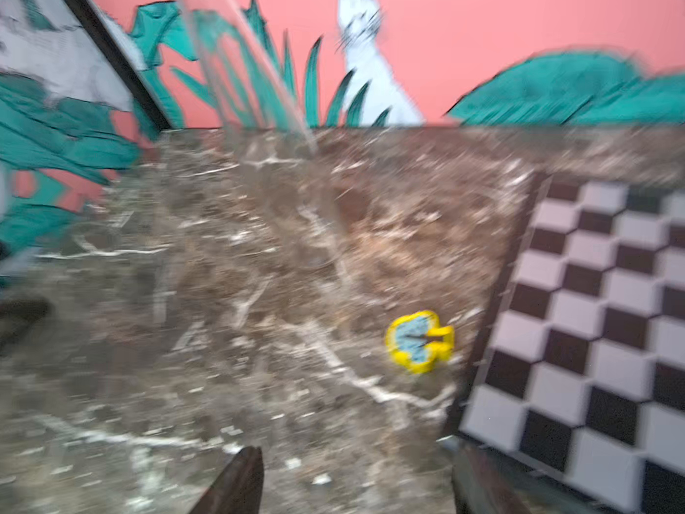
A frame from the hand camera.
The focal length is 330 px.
(1) Would the gripper still be short of the chessboard at pixel <594, 363> after advancing 0.28 m in the direction it points? Return a boolean.
Solution: false
(2) How much do the fingers need to go left or right to get in line with the chessboard at pixel <594, 363>?
Solution: right: 0.169 m
